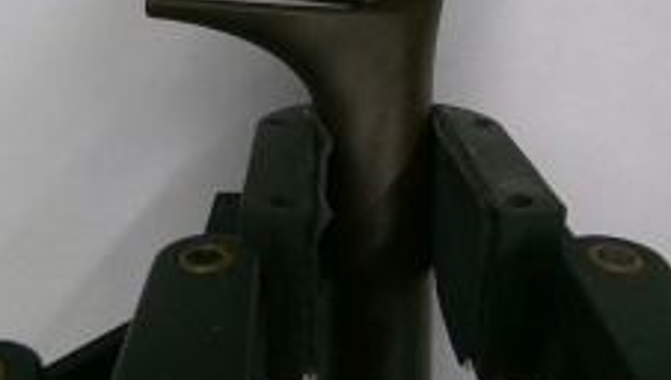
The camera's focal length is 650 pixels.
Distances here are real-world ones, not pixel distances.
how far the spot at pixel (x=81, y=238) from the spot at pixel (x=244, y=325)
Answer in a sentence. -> It comes to 0.076 m.
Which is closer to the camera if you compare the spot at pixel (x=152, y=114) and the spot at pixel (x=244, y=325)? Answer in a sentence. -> That's the spot at pixel (x=244, y=325).
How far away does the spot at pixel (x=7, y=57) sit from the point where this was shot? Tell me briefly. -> 0.130 m from the camera.
